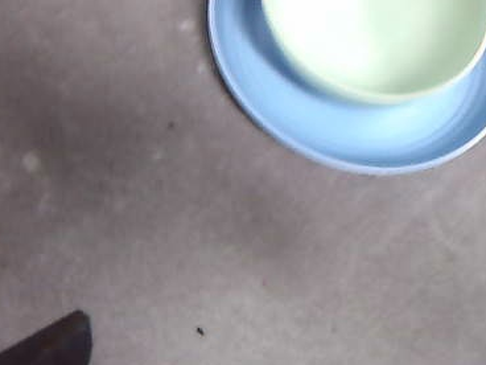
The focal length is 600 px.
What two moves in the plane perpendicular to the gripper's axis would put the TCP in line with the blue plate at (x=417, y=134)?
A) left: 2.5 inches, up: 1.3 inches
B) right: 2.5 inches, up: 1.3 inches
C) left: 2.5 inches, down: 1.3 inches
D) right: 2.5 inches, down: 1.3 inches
D) right: 2.5 inches, down: 1.3 inches
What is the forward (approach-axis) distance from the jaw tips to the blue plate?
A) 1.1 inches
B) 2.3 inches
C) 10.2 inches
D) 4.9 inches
C) 10.2 inches
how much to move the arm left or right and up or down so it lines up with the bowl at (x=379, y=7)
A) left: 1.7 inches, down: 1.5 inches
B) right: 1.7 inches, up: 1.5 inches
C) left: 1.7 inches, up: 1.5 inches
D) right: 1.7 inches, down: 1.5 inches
B) right: 1.7 inches, up: 1.5 inches
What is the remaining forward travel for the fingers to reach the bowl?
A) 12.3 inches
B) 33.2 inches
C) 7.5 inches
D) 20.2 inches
A) 12.3 inches
